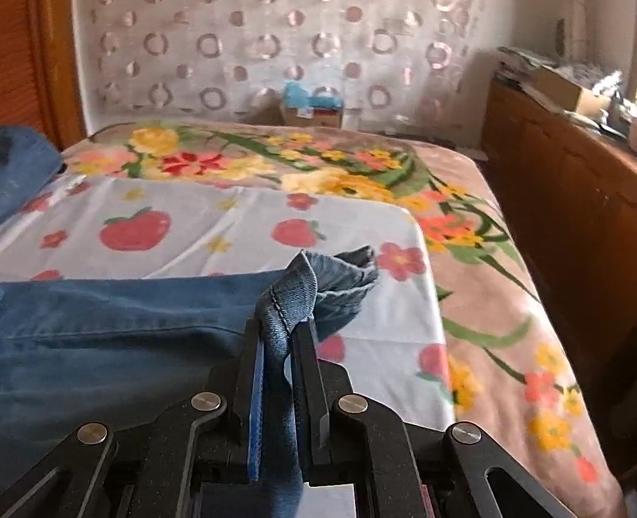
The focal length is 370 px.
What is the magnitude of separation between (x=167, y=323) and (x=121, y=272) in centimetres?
10.1

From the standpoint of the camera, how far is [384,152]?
1.265m

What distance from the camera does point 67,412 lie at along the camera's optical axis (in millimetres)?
177

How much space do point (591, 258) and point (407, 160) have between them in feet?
2.557

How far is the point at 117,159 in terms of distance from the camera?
3.474ft

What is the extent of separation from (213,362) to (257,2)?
1942 millimetres

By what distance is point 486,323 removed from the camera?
642 mm

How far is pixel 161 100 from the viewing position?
188.4cm

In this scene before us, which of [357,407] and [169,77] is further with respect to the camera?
[169,77]

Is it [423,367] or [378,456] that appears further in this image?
[423,367]

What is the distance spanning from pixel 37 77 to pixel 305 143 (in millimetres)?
1029

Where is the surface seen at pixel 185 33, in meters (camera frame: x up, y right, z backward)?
(1.226, -0.699, -1.648)

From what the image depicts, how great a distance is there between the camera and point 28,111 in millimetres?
908

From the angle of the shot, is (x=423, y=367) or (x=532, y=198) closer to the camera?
(x=423, y=367)

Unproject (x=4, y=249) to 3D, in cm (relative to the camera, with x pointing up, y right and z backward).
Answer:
(0.3, -34.0, -29.6)

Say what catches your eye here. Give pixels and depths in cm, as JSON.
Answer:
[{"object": "jeans", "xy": [57, 335], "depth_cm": 21.8}, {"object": "bed", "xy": [495, 269], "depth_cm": 77.1}]

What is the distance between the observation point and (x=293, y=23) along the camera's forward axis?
1647mm

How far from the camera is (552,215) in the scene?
1319 millimetres
